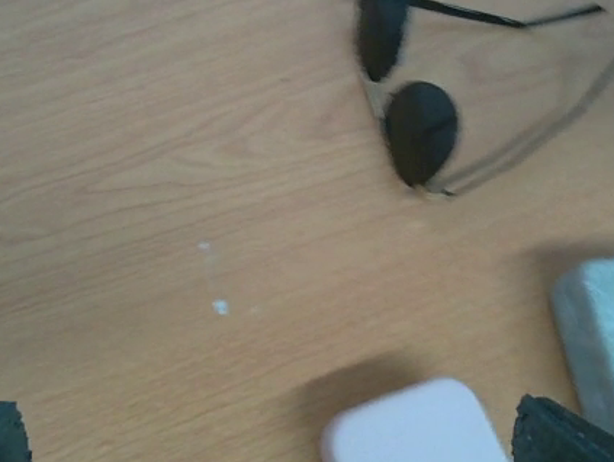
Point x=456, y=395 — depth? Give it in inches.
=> Around 9.8 inches
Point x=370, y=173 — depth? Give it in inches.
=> Around 12.8 inches
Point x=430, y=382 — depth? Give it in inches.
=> Around 9.9 inches
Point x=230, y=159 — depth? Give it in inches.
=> Around 12.6 inches
